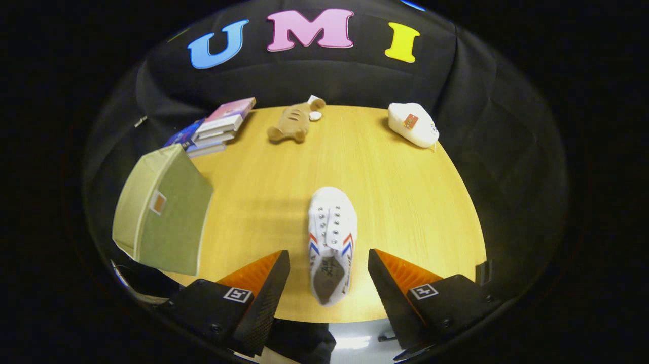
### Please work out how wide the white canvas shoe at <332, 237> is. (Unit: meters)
Around 0.067 m

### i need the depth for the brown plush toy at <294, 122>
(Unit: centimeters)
Around 43.1 cm

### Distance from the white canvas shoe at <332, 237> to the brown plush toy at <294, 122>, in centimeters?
Around 37.3 cm

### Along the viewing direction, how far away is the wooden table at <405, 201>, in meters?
Around 0.322 m

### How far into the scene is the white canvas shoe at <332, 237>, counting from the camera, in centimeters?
Around 22.9 cm

